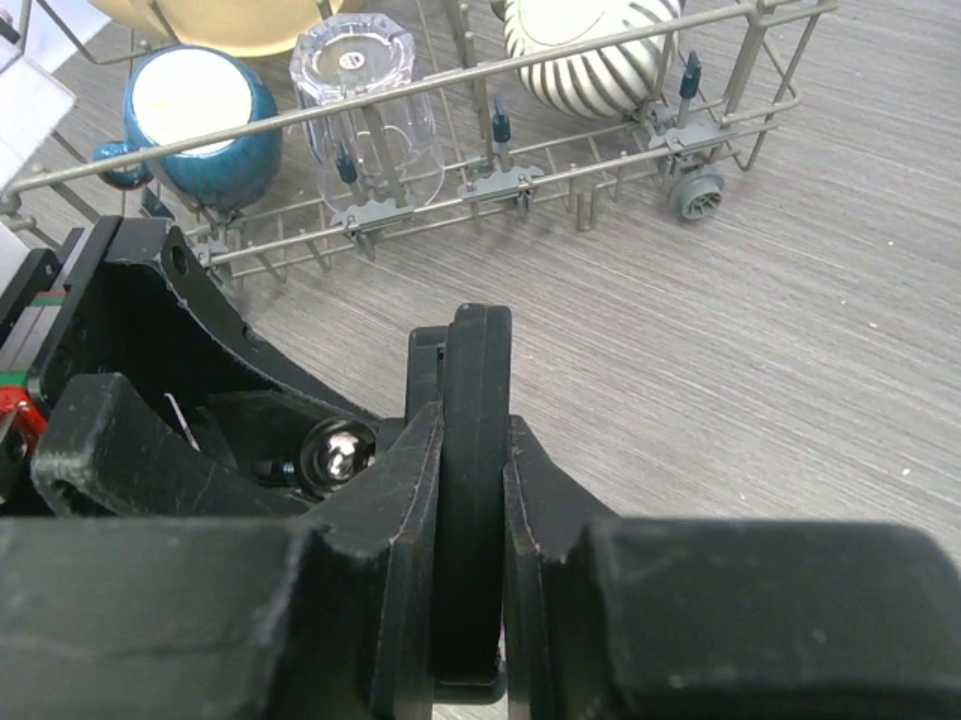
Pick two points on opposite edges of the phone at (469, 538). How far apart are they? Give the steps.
Actual size ≈ 6.8 cm
Edge pixels: (465, 686), (476, 304)
Size in pixels = √((476 − 465)² + (686 − 304)²) = 382 px
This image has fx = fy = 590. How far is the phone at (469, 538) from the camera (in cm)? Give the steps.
Depth = focal length × actual size / size in pixels = 590 × 6.8 / 382 = 10.5 cm
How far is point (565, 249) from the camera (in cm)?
39.6
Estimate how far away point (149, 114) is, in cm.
31.0
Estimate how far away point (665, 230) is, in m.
0.396
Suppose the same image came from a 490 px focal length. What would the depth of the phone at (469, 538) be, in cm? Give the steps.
Depth = focal length × actual size / size in pixels = 490 × 6.8 / 382 = 8.7 cm
